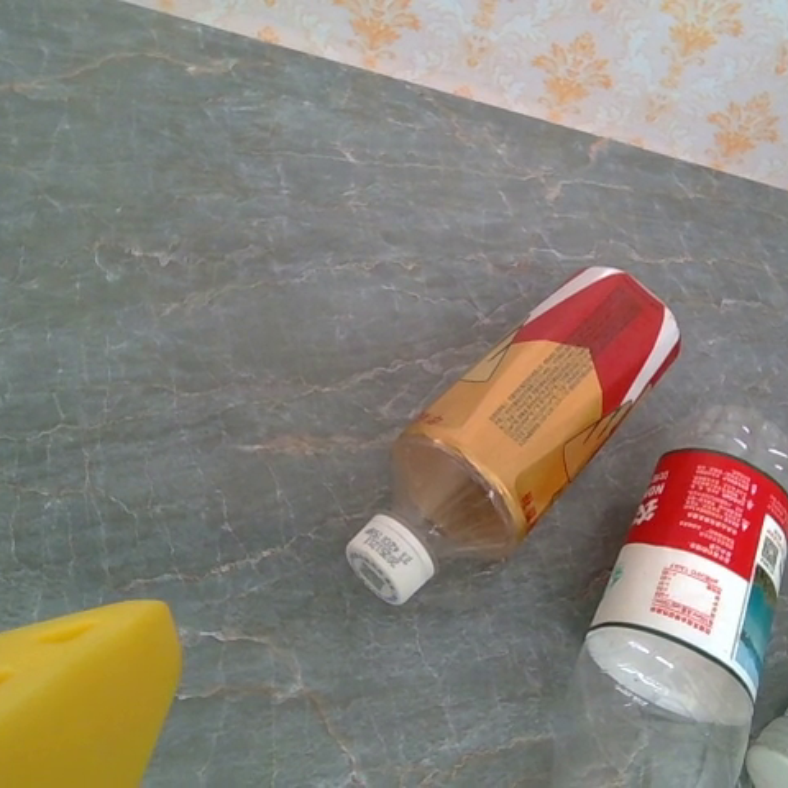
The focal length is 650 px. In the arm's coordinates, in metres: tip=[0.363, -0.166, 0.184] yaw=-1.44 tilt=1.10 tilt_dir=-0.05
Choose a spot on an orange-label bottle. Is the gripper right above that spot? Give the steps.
Orange-label bottle: pixel (531, 411)
Going straight down, the gripper lands at: (348, 762)
Error right in the image ≈ 0.048 m
Error up in the image ≈ 0.116 m
Image right, in the arm's axes = (cos(yaw), sin(yaw)) = (cos(-1.44), sin(-1.44)) = (0.130, -0.991)
Image up, in the arm's axes = (-sin(yaw), cos(yaw)) = (0.991, 0.130)
Move = error right × image right + error up × image up = 0.048 × (0.130, -0.991) + 0.116 × (0.991, 0.130) = (0.121, -0.032) m
Target = tip + move = (0.363, -0.166) + (0.121, -0.032) = (0.484, -0.198) m
Length of the move = √(0.121² + (-0.032)²) = 0.125 m
Lined up (within 0.02 m)? 0.125 ≥ 0.02, so no
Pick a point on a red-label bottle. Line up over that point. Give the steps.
Red-label bottle: pixel (695, 575)
Going straight down, the gripper lands at: (348, 762)
Error right in the image ≈ 0.114 m
Error up in the image ≈ 0.059 m
Image right, in the arm's axes = (cos(yaw), sin(yaw)) = (cos(-1.44), sin(-1.44)) = (0.130, -0.991)
Image up, in the arm's axes = (-sin(yaw), cos(yaw)) = (0.991, 0.130)
Move = error right × image right + error up × image up = 0.114 × (0.130, -0.991) + 0.059 × (0.991, 0.130) = (0.073, -0.105) m
Target = tip + move = (0.363, -0.166) + (0.073, -0.105) = (0.436, -0.271) m
Length of the move = √(0.073² + (-0.105)²) = 0.128 m
Already lined up (within 0.02 m)? 0.128 ≥ 0.02, so no
